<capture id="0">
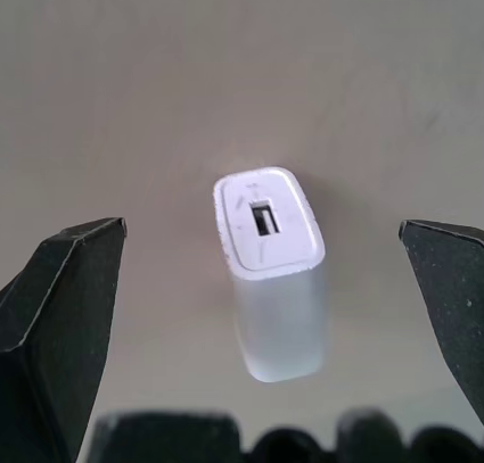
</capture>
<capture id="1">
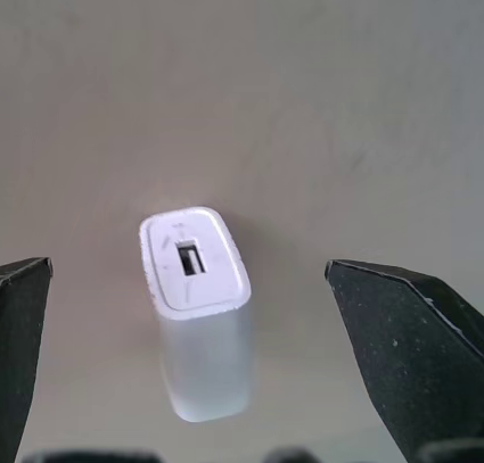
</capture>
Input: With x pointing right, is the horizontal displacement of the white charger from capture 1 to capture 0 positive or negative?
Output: Positive.
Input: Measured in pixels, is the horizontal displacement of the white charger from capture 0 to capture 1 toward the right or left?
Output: Left.
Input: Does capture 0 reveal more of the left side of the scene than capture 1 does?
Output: Yes.
